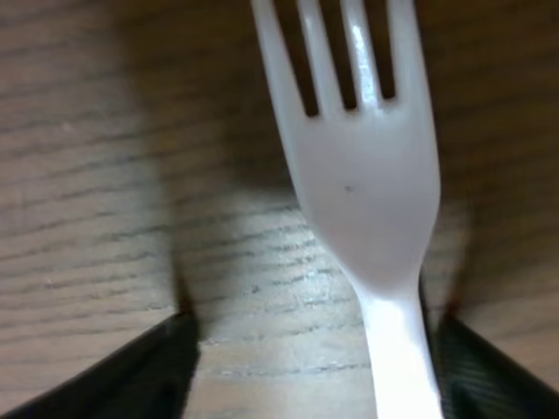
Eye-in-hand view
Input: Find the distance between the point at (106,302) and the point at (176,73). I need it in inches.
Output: 2.4 in
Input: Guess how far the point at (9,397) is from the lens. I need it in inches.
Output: 4.8 in
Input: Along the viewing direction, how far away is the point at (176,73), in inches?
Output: 2.5 in
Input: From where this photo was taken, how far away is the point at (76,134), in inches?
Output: 2.8 in
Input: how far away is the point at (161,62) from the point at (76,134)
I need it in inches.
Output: 0.9 in
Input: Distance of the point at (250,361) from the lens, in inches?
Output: 4.2 in
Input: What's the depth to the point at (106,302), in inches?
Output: 3.8 in
